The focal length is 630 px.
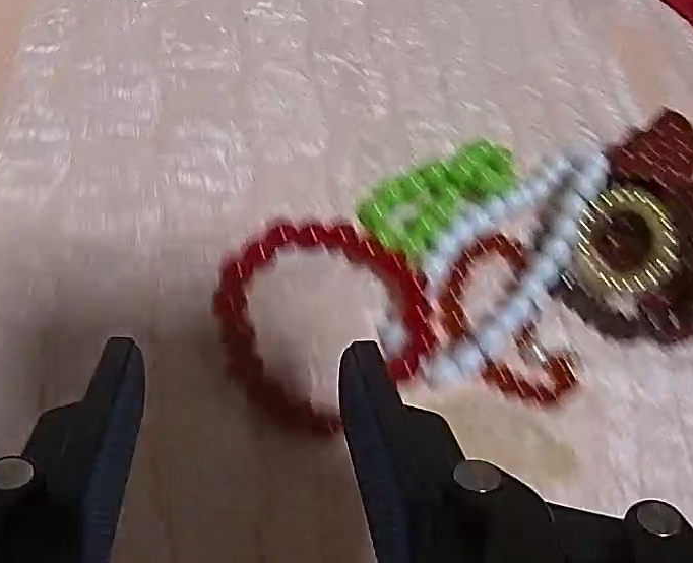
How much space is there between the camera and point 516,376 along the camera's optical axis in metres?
0.199

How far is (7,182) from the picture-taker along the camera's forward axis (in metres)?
0.160

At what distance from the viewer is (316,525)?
0.160m

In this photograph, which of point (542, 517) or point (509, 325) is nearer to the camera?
point (542, 517)

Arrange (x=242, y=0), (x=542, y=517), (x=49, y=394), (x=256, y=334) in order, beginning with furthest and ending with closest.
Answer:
(x=242, y=0), (x=256, y=334), (x=49, y=394), (x=542, y=517)

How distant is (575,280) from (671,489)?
9.2 cm

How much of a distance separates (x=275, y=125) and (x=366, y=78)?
0.046m

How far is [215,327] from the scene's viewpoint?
0.169 m

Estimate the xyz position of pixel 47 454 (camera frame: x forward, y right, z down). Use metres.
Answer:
(0.079, -0.041, 0.026)

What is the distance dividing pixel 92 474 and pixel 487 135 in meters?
0.201

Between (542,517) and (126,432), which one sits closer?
(542,517)

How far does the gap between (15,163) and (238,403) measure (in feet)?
0.313

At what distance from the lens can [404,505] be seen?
3.02 inches

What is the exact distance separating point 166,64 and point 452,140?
108 mm

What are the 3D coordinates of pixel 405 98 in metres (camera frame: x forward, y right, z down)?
(0.229, 0.024, -0.068)

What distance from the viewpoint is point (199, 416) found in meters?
0.159

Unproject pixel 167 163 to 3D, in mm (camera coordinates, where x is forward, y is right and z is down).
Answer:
(182, -54, -36)

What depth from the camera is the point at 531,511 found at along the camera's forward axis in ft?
0.246

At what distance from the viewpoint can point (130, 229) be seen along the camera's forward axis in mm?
170

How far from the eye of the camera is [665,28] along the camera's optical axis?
342mm

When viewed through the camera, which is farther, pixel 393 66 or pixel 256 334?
pixel 393 66

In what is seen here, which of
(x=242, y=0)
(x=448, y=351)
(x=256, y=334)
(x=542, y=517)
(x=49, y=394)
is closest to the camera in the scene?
(x=542, y=517)

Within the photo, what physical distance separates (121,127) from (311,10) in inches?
3.75
